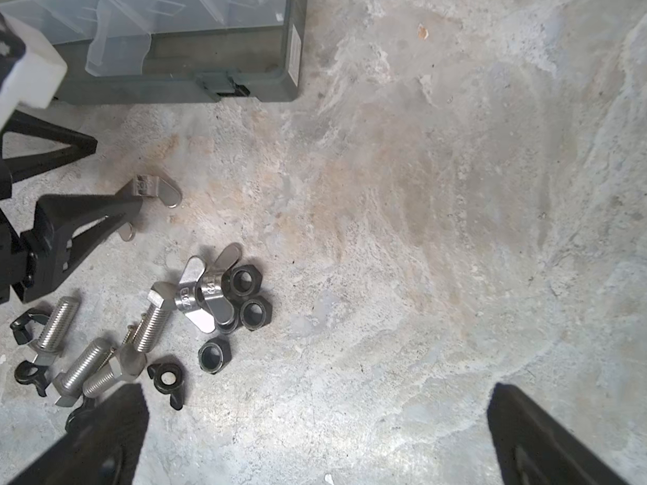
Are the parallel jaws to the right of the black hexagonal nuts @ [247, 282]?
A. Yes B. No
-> A
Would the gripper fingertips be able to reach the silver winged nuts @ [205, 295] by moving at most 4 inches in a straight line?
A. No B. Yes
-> A
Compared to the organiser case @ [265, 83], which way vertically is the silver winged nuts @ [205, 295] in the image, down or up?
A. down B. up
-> A
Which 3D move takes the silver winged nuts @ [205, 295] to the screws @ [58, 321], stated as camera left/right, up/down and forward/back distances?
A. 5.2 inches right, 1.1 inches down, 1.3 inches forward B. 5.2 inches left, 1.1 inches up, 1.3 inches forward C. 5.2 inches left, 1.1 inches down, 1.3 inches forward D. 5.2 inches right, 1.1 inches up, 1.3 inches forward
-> C
